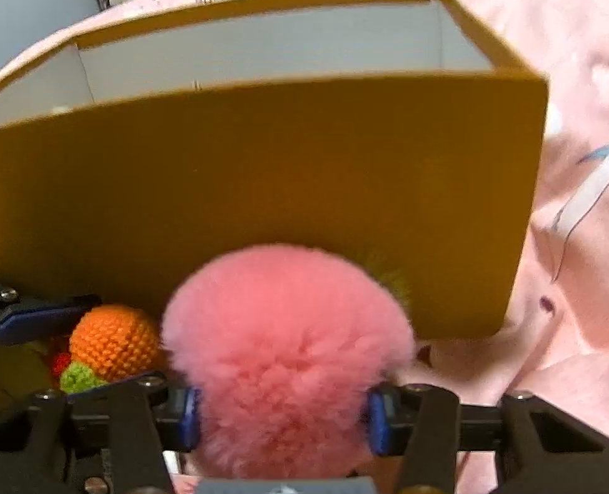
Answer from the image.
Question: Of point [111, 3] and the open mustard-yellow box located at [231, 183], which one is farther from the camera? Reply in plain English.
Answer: Comparing point [111, 3] and the open mustard-yellow box located at [231, 183], the more distant object is point [111, 3].

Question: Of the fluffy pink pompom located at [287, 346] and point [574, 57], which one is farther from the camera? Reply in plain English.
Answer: Comparing the fluffy pink pompom located at [287, 346] and point [574, 57], the more distant object is point [574, 57].

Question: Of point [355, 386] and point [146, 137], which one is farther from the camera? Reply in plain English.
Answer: Comparing point [355, 386] and point [146, 137], the more distant object is point [146, 137].

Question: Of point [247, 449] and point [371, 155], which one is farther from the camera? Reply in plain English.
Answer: Comparing point [247, 449] and point [371, 155], the more distant object is point [371, 155].

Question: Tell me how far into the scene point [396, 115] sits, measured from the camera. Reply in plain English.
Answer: Along the camera's viewing axis, point [396, 115] is 5.3 inches out.

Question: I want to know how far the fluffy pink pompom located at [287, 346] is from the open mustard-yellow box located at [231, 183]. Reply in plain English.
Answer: The direct distance between the fluffy pink pompom located at [287, 346] and the open mustard-yellow box located at [231, 183] works out to 2.6 inches.

